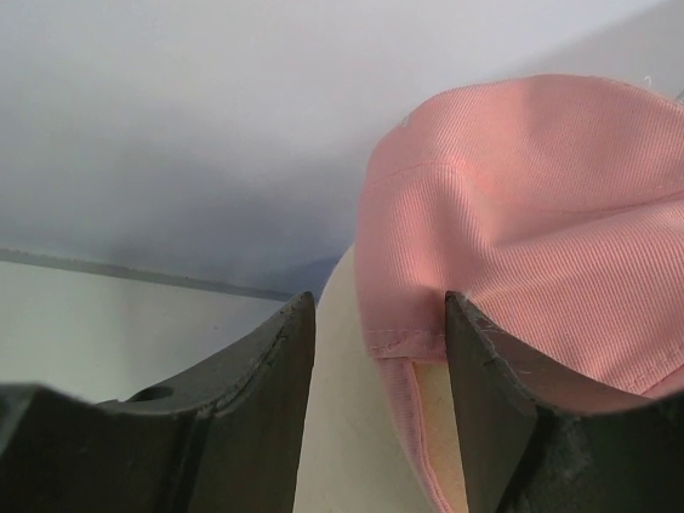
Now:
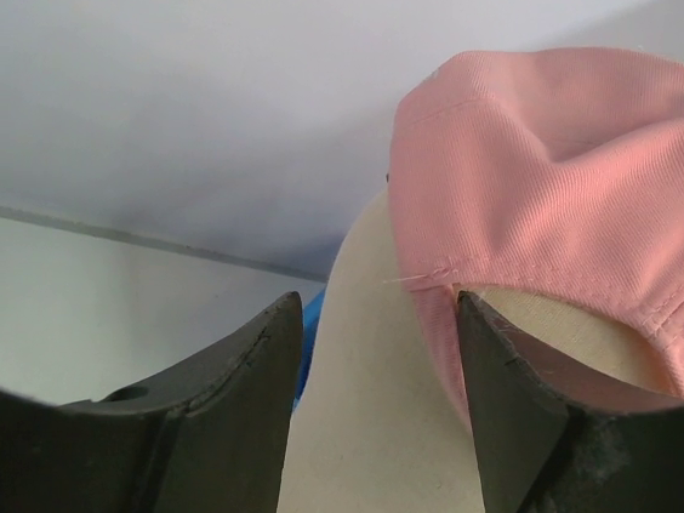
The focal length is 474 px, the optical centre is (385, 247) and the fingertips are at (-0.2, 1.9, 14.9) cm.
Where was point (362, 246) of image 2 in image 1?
[339, 296]
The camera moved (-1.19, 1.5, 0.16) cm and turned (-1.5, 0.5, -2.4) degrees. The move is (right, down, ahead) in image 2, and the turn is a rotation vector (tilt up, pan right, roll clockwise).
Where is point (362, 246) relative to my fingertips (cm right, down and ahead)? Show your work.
Match in image 1: (339, 296)
Lens distortion: small
With the camera's turn undone = (339, 296) rotated by (1.5, -0.5, 2.4) degrees = (333, 281)
Parallax in y = 281 - 246 = 35 px
Pixels from centre = 281 - 247 = 34 px
Depth = (focal length · move down - pixels from centre · move ahead) / parallax = (474 · 1.5 - 34 · 0.16) / 35 = (711 - 5.44) / 35 = 705.56 / 35 = 20.2 cm
Right of the camera = (x - centre x) · depth / focal length = (362 - 385) · 20.2 / 474 = -1.0 cm
Down from the camera = (y - centre y) · depth / focal length = (246 - 247) · 20.2 / 474 = 0.0 cm
Offset = (right, down, depth) - fingertips = (-1.0, 0.0, 20.2) - (-0.2, 1.9, 14.9) = (-0.8, -1.9, 5.3) cm
Between the fingers? no
